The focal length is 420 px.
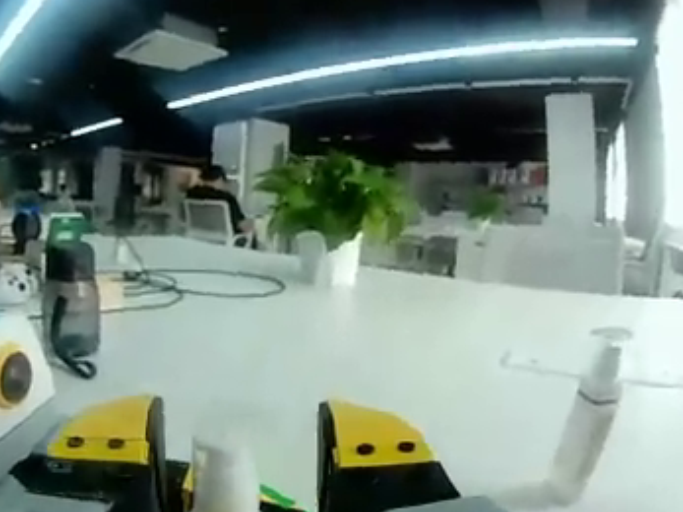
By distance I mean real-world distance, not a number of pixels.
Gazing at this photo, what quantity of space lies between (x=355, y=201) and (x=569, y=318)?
0.53 meters

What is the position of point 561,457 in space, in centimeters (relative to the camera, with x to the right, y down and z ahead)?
(16.4, 14.6, 24.5)

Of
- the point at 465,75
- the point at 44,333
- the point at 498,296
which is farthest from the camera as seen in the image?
the point at 465,75

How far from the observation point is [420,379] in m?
0.48

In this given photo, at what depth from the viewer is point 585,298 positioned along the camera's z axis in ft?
3.03

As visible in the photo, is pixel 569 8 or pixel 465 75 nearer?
pixel 569 8

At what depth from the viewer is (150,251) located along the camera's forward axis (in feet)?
4.59

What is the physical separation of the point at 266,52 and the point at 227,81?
79.6 cm

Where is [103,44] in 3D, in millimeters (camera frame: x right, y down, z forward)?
(-2386, -2171, 3375)

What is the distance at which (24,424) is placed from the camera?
13.4cm

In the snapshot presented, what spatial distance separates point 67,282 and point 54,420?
0.955 feet

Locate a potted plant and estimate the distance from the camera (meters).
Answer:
[335,195], 0.901 meters

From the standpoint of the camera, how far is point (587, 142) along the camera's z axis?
4.41 m

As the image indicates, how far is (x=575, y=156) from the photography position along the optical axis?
14.657ft

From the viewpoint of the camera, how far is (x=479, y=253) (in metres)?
1.28

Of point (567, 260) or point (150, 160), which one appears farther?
point (150, 160)

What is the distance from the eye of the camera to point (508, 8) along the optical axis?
2.86 m

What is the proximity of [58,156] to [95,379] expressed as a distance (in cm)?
566.8
